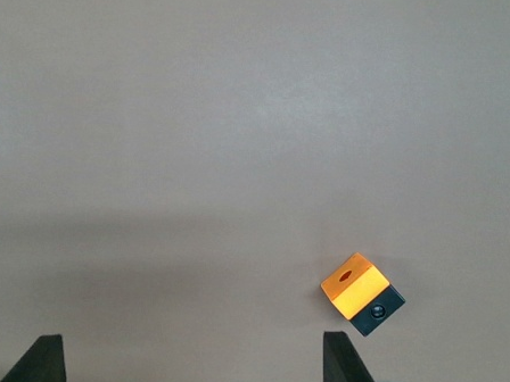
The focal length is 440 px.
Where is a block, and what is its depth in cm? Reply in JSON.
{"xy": [361, 292], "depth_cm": 55.7}
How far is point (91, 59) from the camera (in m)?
0.615
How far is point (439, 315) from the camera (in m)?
0.634
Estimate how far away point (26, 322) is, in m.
0.646
